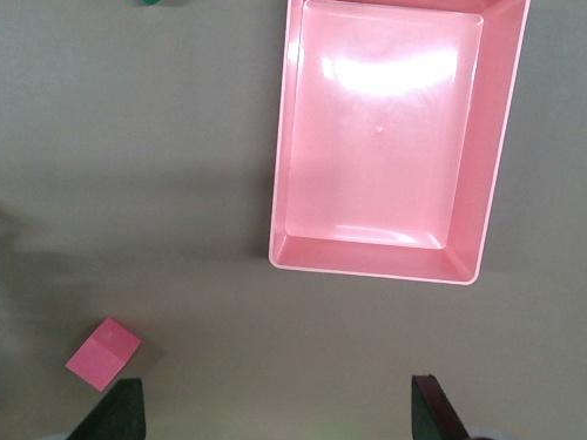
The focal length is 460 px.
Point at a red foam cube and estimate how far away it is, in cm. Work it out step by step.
Pixel: (110, 345)
Edge pixels: (87, 340), (121, 368)
Span in the image = √((121 - 87)² + (368 - 340)²) = 44 px
Actual span ≈ 6.0 cm
Depth = focal length × actual span / span in the image = 460 × 6.0 / 44 = 62.7 cm
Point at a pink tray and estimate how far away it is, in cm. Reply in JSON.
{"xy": [397, 75], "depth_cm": 56.0}
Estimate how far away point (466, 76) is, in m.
0.557
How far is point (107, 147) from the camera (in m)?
0.592
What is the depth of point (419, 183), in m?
0.592
